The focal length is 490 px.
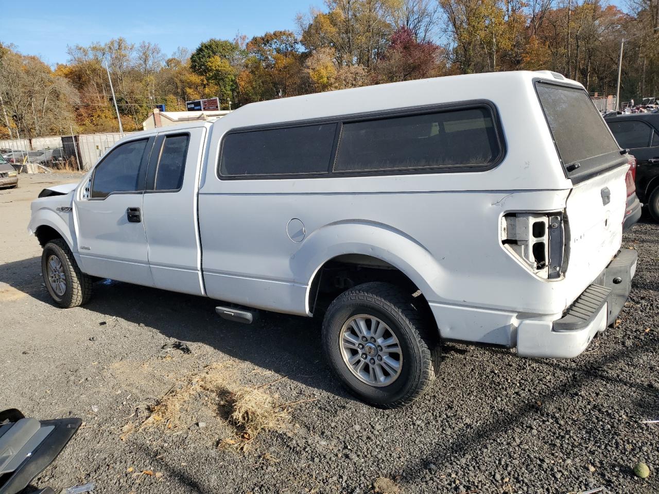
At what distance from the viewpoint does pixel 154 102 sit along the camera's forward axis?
199 ft

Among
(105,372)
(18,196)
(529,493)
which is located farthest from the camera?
(18,196)

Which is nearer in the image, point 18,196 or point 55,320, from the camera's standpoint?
point 55,320

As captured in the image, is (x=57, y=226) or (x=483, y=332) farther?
(x=57, y=226)

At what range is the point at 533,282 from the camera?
2660 mm

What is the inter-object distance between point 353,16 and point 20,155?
1186 inches

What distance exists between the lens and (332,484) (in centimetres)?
267

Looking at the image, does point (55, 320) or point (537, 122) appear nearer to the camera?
point (537, 122)

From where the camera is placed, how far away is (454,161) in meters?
2.90

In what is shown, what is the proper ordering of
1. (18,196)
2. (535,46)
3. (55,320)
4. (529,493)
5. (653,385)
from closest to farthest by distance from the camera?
(529,493) < (653,385) < (55,320) < (18,196) < (535,46)

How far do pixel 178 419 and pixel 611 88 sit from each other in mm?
60456

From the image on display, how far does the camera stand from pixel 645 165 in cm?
783

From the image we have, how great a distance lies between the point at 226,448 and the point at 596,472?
2.10 m

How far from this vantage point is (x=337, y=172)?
3.35 meters

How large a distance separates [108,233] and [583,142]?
436 cm

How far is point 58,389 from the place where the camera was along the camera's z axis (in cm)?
393

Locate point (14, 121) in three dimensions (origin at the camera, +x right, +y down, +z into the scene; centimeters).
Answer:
(-3130, -1250, 4872)

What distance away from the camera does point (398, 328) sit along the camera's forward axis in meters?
3.11

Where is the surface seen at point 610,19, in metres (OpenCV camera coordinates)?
(27.34, -22.18, 47.78)

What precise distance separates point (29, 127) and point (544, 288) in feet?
188

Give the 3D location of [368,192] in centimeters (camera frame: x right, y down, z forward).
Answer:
(25, -35, 316)

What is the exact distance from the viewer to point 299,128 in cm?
363

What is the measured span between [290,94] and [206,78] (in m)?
14.9
